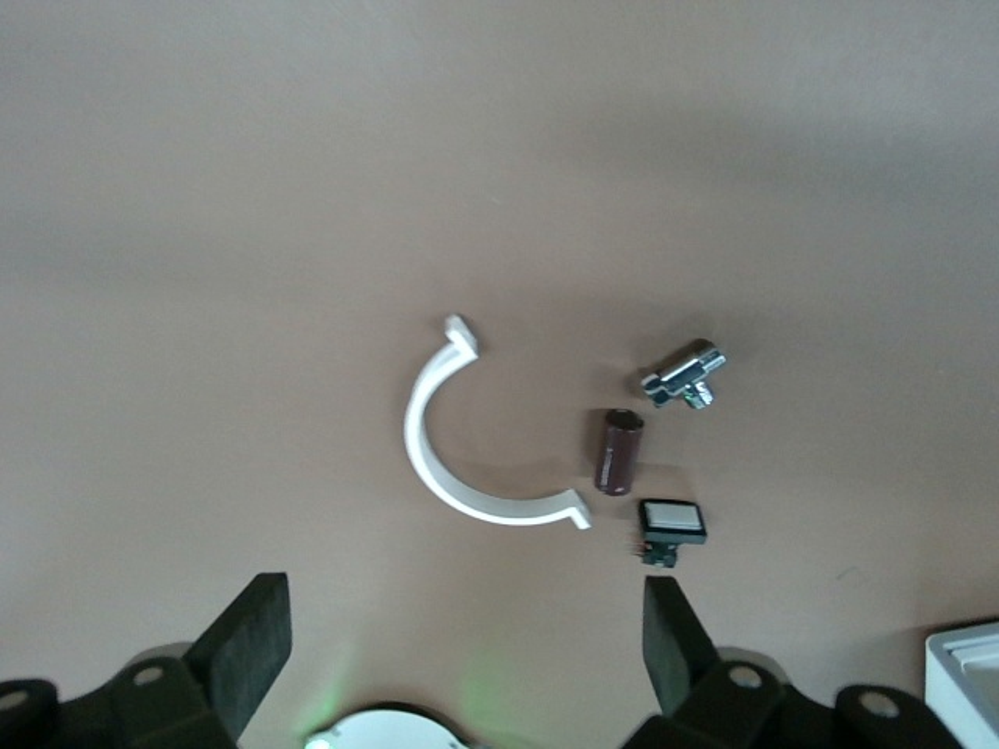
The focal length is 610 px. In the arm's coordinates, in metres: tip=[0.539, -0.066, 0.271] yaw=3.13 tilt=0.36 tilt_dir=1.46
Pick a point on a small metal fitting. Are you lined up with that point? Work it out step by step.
Small metal fitting: pixel (681, 375)
Where the gripper would land: (501, 294)
Offset right in the image ≈ 0.125 m
Offset up in the image ≈ -0.055 m
Image right, in the arm's axes = (cos(yaw), sin(yaw)) = (cos(3.13), sin(3.13)) = (-1.000, 0.012)
Image up, in the arm's axes = (-sin(yaw), cos(yaw)) = (-0.012, -1.000)
Move = offset right × image right + offset up × image up = 0.125 × (-1.000, 0.012) + (-0.055) × (-0.012, -1.000) = (-0.124, 0.057) m
Target = tip + move = (0.539, -0.066) + (-0.124, 0.057) = (0.415, -0.009) m
Distance to move = √((-0.124)² + 0.057²) = 0.136 m
Lined up (within 0.02 m)? 0.136 ≥ 0.02, so no
